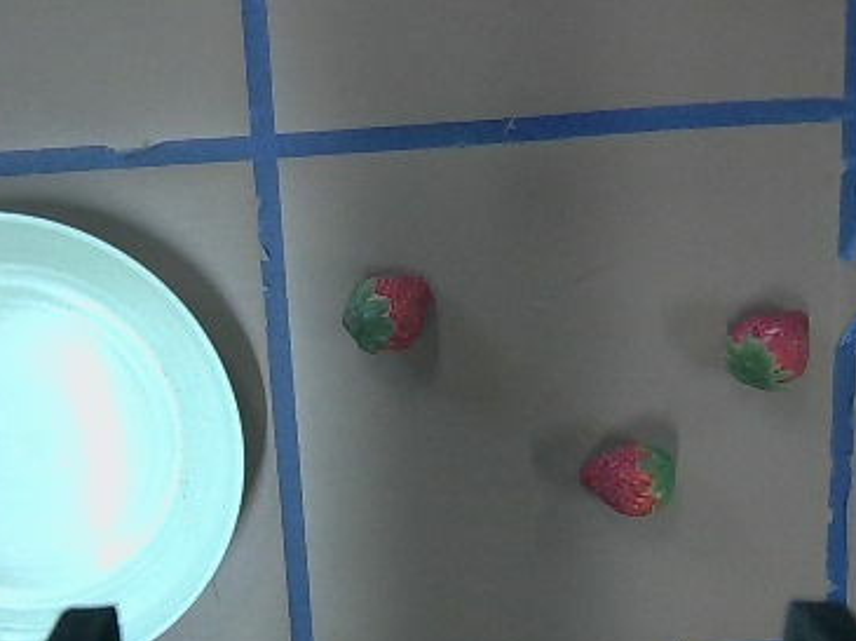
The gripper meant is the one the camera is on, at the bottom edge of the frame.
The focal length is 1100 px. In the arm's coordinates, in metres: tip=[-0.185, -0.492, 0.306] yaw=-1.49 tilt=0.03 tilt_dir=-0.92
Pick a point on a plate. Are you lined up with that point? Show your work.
Plate: at (1, 426)
Where the gripper would land: (400, 331)
Offset right in the picture: about -0.170 m
Offset up in the picture: about -0.040 m
Picture right, in the arm's axes = (cos(yaw), sin(yaw)) = (cos(-1.49), sin(-1.49)) = (0.081, -0.997)
Picture up, in the arm's axes = (-sin(yaw), cos(yaw)) = (0.997, 0.081)
Move = offset right * picture right + offset up * picture up = -0.170 * (0.081, -0.997) + (-0.040) * (0.997, 0.081) = (-0.054, 0.166) m
Goal = tip + move = (-0.185, -0.492) + (-0.054, 0.166) = (-0.239, -0.326) m
Length of the move = sqrt((-0.054)^2 + 0.166^2) = 0.175 m
Lined up (within 0.02 m)? 0.175 >= 0.02, so no
